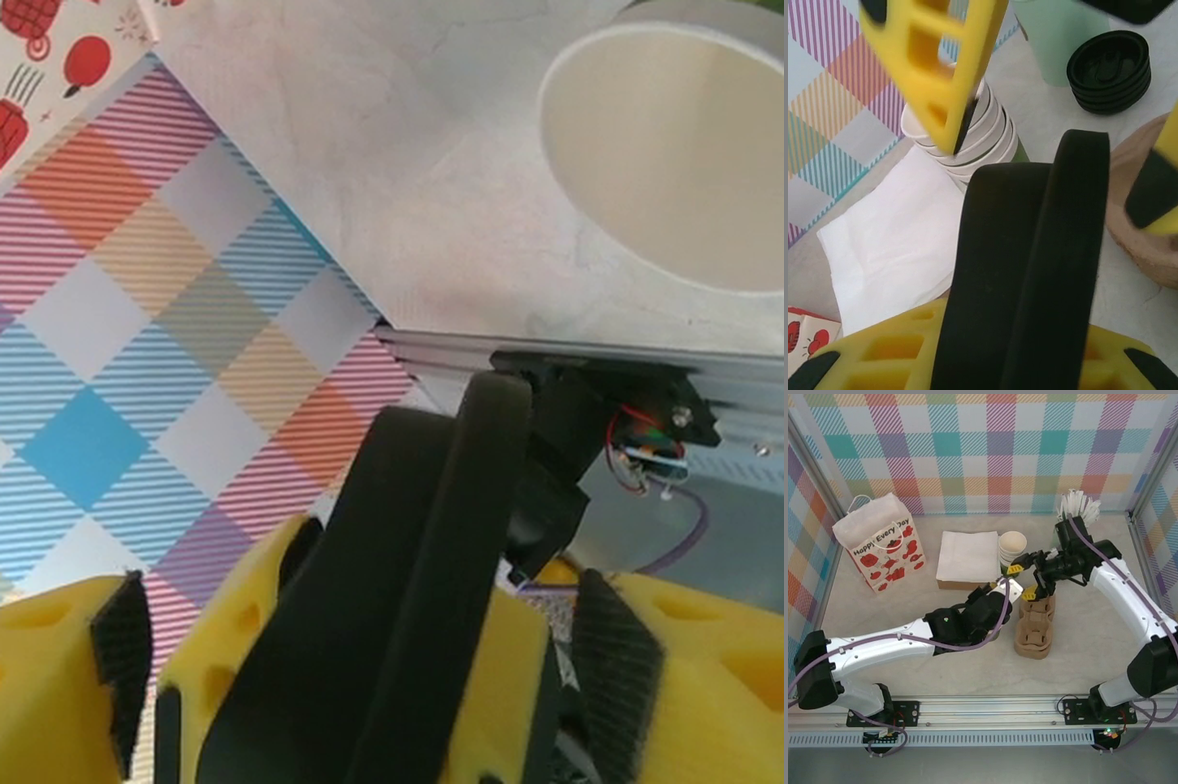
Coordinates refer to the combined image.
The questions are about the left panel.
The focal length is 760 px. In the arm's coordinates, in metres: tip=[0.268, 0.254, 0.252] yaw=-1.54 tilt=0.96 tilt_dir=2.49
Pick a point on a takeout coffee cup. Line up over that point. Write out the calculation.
Takeout coffee cup: at (713, 149)
Where the gripper would land: (359, 609)
Error right in the image ≈ -0.008 m, after correcting for the viewing angle (in raw pixels, the point is right of the landing spot)
Error up in the image ≈ -0.066 m, after correcting for the viewing angle (in raw pixels, the point is above the landing spot)
Image right, in the arm's axes = (cos(yaw), sin(yaw)) = (cos(-1.54), sin(-1.54)) = (0.031, -1.000)
Image up, in the arm's axes = (-sin(yaw), cos(yaw)) = (1.000, 0.031)
Move = error right * image right + error up * image up = -0.008 * (0.031, -1.000) + (-0.066) * (1.000, 0.031) = (-0.066, 0.006) m
New position = tip + move = (0.268, 0.254) + (-0.066, 0.006) = (0.202, 0.260) m
Length of the move = sqrt((-0.066)^2 + 0.006^2) = 0.066 m
Lined up before moving (within 0.02 m)? 0.066 >= 0.02, so no
